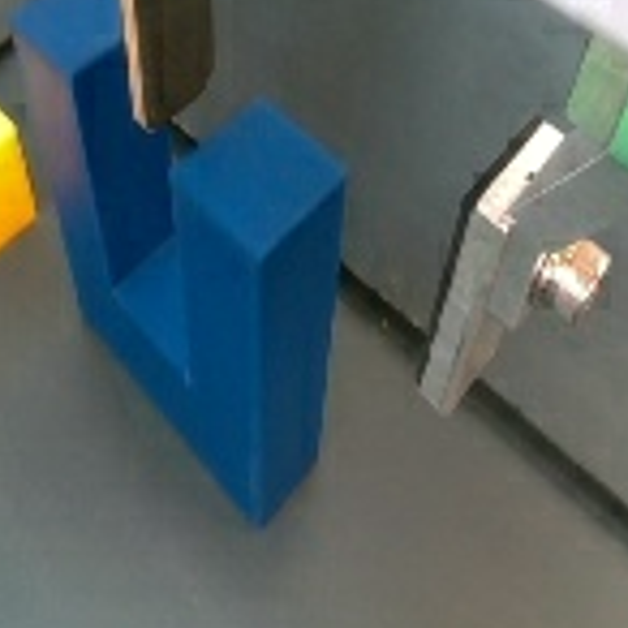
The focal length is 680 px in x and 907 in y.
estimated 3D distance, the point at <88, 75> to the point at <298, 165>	6.3 cm
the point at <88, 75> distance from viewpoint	17.7 cm
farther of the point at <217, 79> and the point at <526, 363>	the point at <217, 79>
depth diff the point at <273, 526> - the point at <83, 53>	4.8 cm
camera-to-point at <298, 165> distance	16.0 cm
